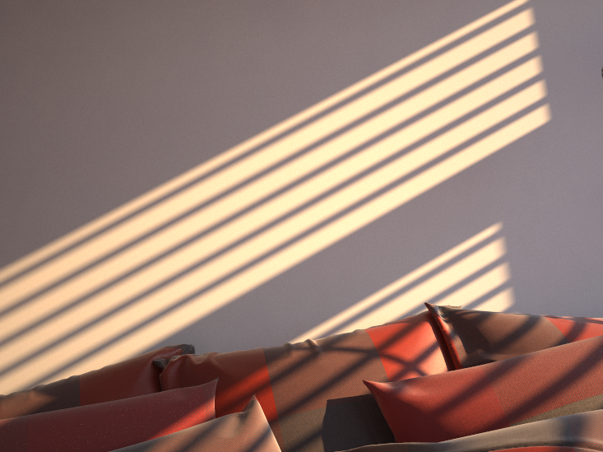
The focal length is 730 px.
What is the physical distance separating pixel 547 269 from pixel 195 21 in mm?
1185

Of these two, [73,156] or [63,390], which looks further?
[73,156]

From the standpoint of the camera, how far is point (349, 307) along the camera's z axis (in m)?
1.96

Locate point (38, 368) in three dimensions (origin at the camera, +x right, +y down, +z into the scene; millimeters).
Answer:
(-669, 363, 1885)

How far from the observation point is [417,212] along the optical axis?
1997mm

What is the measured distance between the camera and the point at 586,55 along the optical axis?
2.08 m

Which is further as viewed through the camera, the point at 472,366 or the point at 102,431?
the point at 472,366

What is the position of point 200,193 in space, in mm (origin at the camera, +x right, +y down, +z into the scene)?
(-268, -85, 1963)

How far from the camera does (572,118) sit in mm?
2060

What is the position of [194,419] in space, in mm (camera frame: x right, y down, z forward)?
(-219, 397, 1498)

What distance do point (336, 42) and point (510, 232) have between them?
716mm

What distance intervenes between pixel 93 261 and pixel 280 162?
1.82ft

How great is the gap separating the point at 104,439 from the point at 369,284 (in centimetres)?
83

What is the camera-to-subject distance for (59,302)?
6.26 feet

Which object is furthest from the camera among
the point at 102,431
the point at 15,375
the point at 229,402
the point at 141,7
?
the point at 141,7

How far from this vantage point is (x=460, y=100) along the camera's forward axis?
204 cm

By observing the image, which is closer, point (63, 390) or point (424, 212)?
point (63, 390)

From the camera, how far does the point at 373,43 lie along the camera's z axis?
6.70 feet

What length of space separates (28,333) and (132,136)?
0.57 m

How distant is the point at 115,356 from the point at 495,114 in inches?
48.2

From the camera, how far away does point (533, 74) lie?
207 centimetres

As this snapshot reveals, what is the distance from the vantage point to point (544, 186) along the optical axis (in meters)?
2.03

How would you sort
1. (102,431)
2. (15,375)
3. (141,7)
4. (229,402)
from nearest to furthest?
(102,431) → (229,402) → (15,375) → (141,7)
